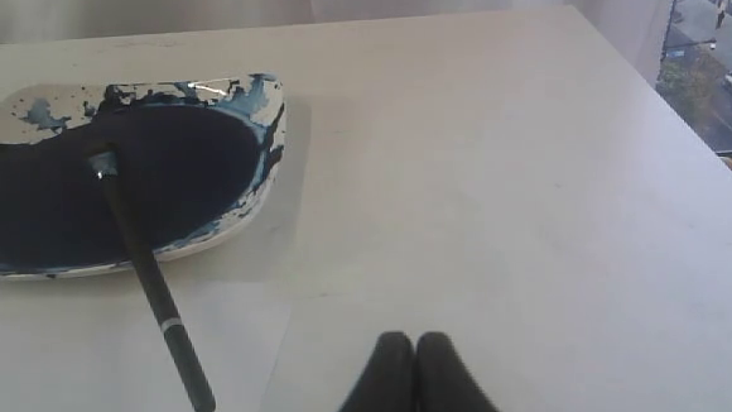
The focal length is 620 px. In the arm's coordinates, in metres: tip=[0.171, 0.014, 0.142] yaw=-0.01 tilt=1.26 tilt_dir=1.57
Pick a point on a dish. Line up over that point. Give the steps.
Dish: at (271, 101)
Going straight down, the gripper lands: below the picture
Gap right in the picture ≈ -0.104 m
Gap up in the picture ≈ 0.375 m
Picture right, in the arm's axes = (cos(yaw), sin(yaw)) = (cos(-0.01), sin(-0.01)) = (1.000, -0.010)
Picture up, in the arm's axes = (-sin(yaw), cos(yaw)) = (0.010, 1.000)
Move = gap right × picture right + gap up × picture up = -0.104 × (1.000, -0.010) + 0.375 × (0.010, 1.000) = (-0.100, 0.376) m
Goal = tip + move = (0.171, 0.014) + (-0.100, 0.376) = (0.071, 0.390) m
Length of the move = √((-0.100)² + 0.376²) = 0.389 m
Lined up before the move (within 0.02 m)? 0.389 ≥ 0.02, so no
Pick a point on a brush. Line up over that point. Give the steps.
Brush: at (152, 281)
Going straight down, the gripper lands: below the picture
Gap right in the picture ≈ -0.130 m
Gap up in the picture ≈ 0.158 m
Picture right, in the arm's axes = (cos(yaw), sin(yaw)) = (cos(-0.01), sin(-0.01)) = (1.000, -0.010)
Picture up, in the arm's axes = (-sin(yaw), cos(yaw)) = (0.010, 1.000)
Move = gap right × picture right + gap up × picture up = -0.130 × (1.000, -0.010) + 0.158 × (0.010, 1.000) = (-0.128, 0.159) m
Goal = tip + move = (0.171, 0.014) + (-0.128, 0.159) = (0.043, 0.173) m
Length of the move = √((-0.128)² + 0.159²) = 0.204 m
Lined up before the move (within 0.02 m)? 0.204 ≥ 0.02, so no
